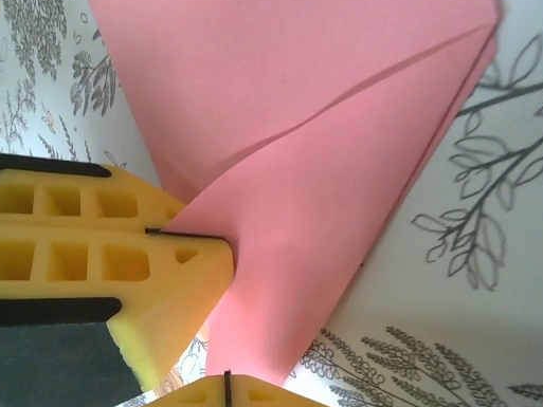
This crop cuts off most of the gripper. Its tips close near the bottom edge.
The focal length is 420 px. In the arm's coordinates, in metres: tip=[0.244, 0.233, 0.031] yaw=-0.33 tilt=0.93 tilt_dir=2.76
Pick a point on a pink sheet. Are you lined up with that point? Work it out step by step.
Pink sheet: at (296, 100)
Going straight down, the gripper lands at: (281, 364)
Offset right in the image ~ -0.001 m
Offset up in the image ~ 0.062 m
Image right, in the arm's axes = (cos(yaw), sin(yaw)) = (cos(-0.33), sin(-0.33)) = (0.946, -0.324)
Image up, in the arm's axes = (-sin(yaw), cos(yaw)) = (0.324, 0.946)
Move = offset right * image right + offset up * image up = -0.001 * (0.946, -0.324) + 0.062 * (0.324, 0.946) = (0.019, 0.059) m
Target = tip + move = (0.244, 0.233) + (0.019, 0.059) = (0.263, 0.292) m
Distance to move = sqrt(0.019**2 + 0.059**2) = 0.062 m
Lined up (within 0.02 m)? 0.062 >= 0.02, so no
